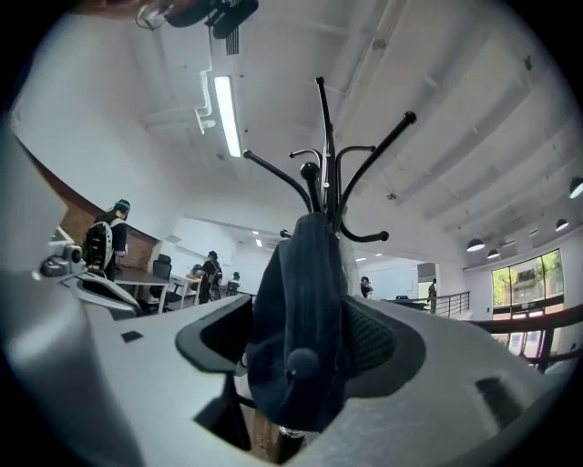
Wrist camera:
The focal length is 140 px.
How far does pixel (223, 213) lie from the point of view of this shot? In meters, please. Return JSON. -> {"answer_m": 2.88}
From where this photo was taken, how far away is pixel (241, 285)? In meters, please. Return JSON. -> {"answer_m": 5.16}
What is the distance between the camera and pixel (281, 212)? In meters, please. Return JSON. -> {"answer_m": 3.14}
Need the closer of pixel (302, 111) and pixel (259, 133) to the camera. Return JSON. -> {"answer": "pixel (302, 111)"}
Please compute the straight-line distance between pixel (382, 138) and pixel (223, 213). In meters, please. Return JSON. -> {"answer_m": 3.50}
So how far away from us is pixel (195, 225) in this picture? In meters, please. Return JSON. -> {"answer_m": 3.41}
